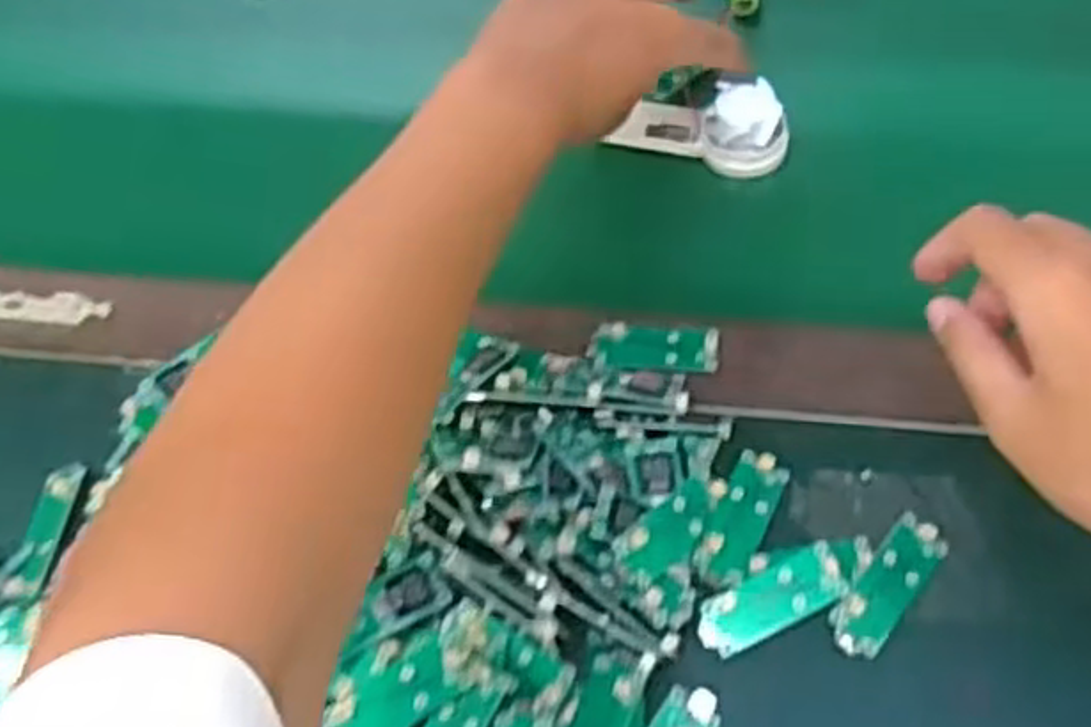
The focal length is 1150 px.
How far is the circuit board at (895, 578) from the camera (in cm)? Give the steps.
Edges: (929, 522), (843, 653)
Real size ~ 5.4 cm
Apparent size = sqrt((929 - 843)**2 + (653 - 522)**2) = 157 px
Depth = focal length * real size / apparent size = 1150 * 5.4 / 157 = 39.6 cm
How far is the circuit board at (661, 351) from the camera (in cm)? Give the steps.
Edges: (589, 345), (718, 352)
Real size ~ 5.2 cm
Apparent size = sqrt((718 - 589)**2 + (352 - 345)**2) = 129 px
Depth = focal length * real size / apparent size = 1150 * 5.2 / 129 = 46.4 cm
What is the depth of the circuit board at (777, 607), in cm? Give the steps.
Edges: (695, 634), (859, 548)
Real size ~ 6.4 cm
Apparent size = sqrt((859 - 695)**2 + (634 - 548)**2) = 185 px
Depth = focal length * real size / apparent size = 1150 * 6.4 / 185 = 39.8 cm
